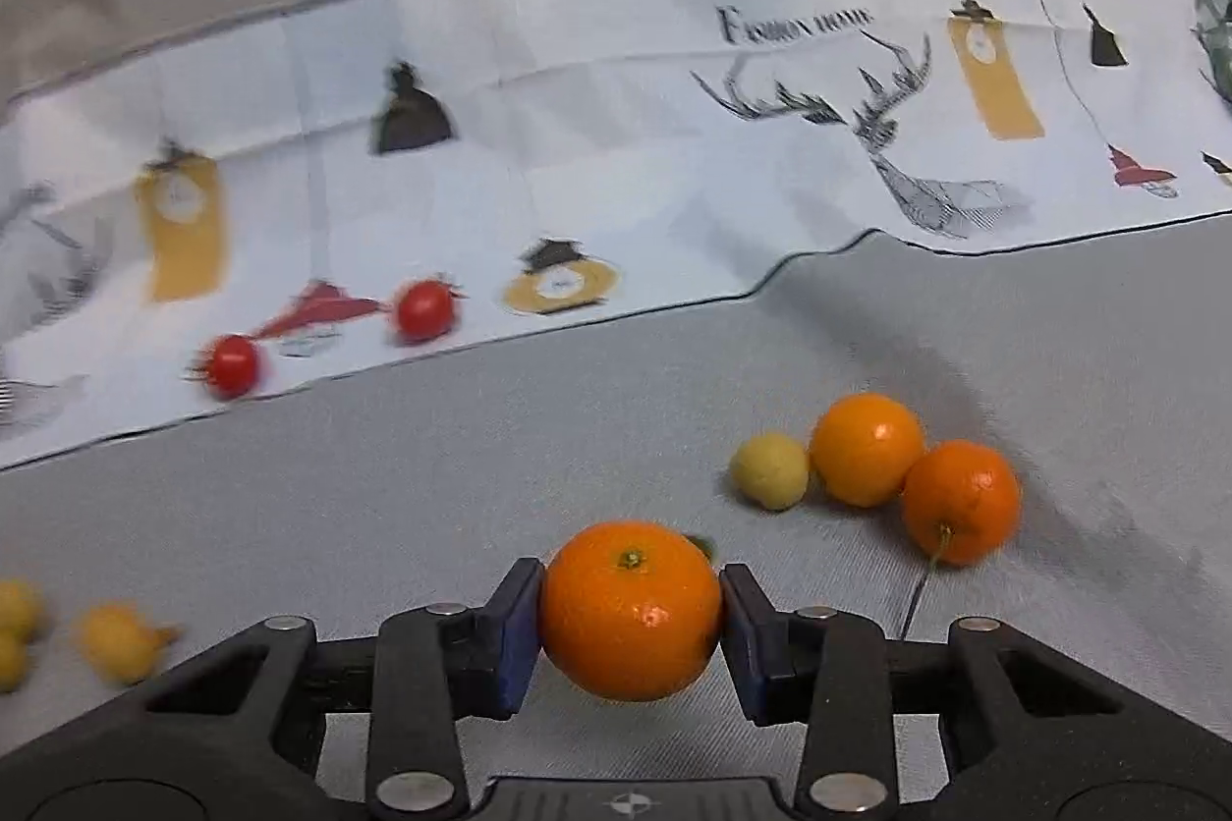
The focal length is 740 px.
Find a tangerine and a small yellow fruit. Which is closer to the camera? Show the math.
Tangerine: pixel (632, 584), depth ≈ 12.2 cm
Small yellow fruit: pixel (769, 471), depth ≈ 24.2 cm
Comparison: 12.2 < 24.2
Closer: tangerine
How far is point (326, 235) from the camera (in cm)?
42.9
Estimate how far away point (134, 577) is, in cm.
23.6
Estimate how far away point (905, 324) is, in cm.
29.9
